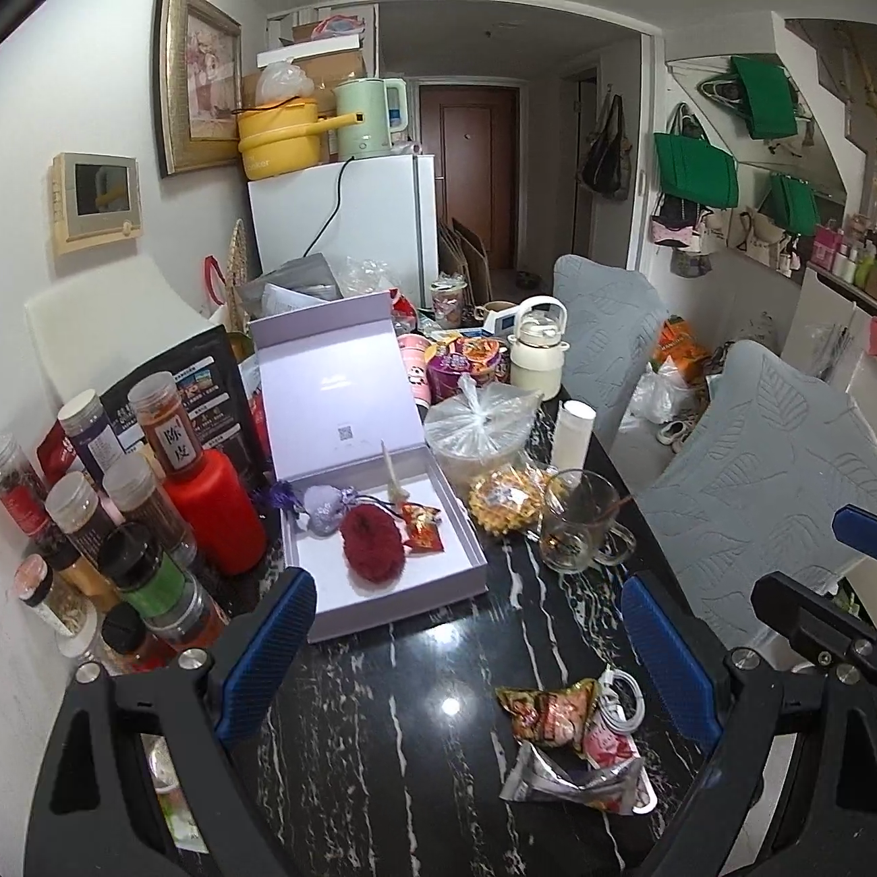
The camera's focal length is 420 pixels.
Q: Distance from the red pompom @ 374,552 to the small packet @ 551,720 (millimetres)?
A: 269 millimetres
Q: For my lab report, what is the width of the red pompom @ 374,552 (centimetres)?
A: 7.1 centimetres
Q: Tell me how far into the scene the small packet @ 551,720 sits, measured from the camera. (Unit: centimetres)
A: 32.2 centimetres
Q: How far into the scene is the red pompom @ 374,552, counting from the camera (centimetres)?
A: 46.5 centimetres
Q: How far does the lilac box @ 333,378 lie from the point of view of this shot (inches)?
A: 23.4 inches
